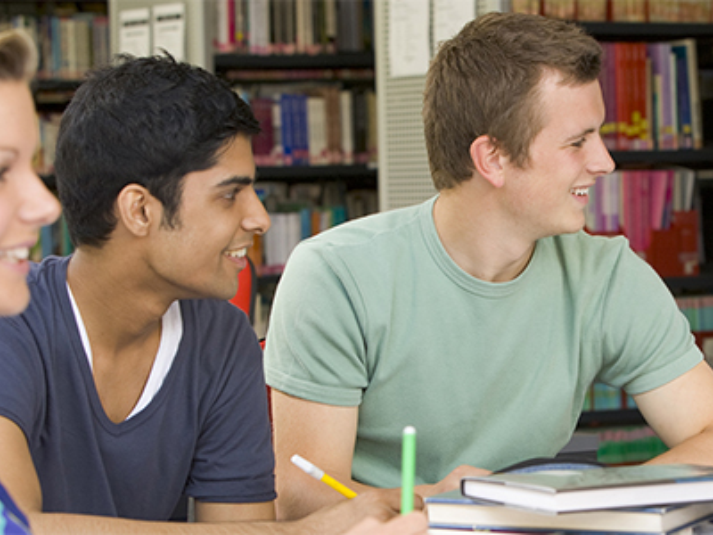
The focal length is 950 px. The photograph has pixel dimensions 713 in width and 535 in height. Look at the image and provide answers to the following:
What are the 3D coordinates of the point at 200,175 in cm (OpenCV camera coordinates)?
(-21, -12, 128)

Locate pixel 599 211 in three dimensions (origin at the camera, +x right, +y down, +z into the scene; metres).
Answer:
(0.87, -0.20, 3.39)

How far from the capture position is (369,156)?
3994 mm

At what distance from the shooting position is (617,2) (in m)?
3.36

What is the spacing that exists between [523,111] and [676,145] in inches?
83.8

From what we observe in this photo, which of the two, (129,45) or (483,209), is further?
(129,45)

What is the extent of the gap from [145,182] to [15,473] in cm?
41

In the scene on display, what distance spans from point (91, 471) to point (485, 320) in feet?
2.03

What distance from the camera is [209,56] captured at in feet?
11.6

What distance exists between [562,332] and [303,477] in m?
0.47

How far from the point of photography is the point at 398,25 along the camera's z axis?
3096 millimetres

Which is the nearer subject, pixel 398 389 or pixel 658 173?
pixel 398 389

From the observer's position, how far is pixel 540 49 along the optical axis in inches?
58.4

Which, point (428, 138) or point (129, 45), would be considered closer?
point (428, 138)

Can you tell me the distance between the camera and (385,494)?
43.5 inches

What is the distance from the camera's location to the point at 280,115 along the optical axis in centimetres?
392

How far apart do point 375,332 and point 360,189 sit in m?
2.81

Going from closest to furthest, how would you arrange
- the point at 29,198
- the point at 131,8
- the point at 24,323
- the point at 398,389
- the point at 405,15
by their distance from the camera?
the point at 29,198
the point at 24,323
the point at 398,389
the point at 405,15
the point at 131,8

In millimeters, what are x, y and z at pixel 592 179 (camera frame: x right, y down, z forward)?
(380, -142, 1530)

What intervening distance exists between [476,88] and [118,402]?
28.9 inches

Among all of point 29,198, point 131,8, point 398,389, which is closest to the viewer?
point 29,198

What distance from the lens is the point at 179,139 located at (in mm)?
1259

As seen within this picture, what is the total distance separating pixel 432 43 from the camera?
9.90 feet
